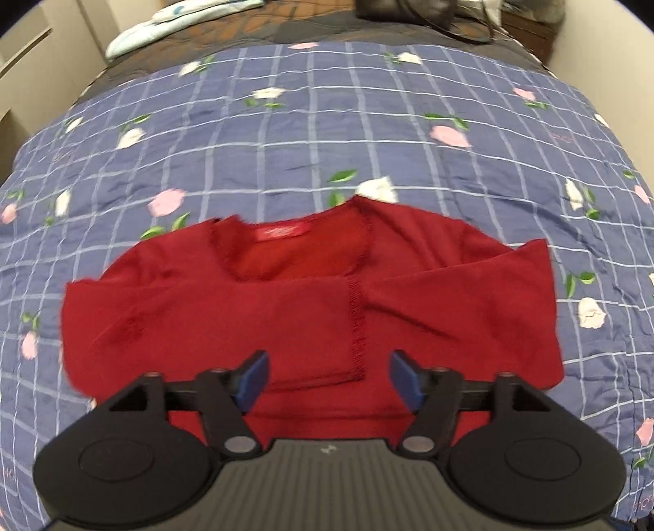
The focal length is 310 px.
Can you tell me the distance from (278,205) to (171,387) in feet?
0.89

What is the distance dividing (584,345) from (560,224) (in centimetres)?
15.9

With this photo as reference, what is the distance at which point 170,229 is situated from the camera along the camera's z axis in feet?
1.07

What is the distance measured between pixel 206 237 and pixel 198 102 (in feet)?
0.95

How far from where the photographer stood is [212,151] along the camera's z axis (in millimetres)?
362

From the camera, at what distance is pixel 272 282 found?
27.0cm

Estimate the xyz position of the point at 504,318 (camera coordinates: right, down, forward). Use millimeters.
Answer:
(161, 32, 247)

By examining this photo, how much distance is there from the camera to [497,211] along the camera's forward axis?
316mm

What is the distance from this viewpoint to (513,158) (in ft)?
1.13

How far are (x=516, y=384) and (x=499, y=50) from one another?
910 mm

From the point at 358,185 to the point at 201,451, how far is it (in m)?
0.32

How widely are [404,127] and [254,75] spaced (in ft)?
0.93

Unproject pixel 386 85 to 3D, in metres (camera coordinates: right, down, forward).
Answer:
(0.089, -0.314, 0.402)

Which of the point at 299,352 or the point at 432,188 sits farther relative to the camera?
the point at 432,188

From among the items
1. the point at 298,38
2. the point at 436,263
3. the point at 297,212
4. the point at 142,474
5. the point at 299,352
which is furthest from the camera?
the point at 298,38

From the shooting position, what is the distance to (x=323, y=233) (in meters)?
0.31

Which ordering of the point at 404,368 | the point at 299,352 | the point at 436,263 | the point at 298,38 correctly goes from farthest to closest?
the point at 298,38
the point at 436,263
the point at 299,352
the point at 404,368

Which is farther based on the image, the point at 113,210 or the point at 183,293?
the point at 113,210

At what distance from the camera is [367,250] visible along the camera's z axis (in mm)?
296

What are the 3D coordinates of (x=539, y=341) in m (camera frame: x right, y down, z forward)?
(0.196, 0.054, 0.232)

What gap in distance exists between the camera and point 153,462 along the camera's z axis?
0.156 ft

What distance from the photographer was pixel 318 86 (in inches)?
15.85

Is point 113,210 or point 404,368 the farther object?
point 113,210
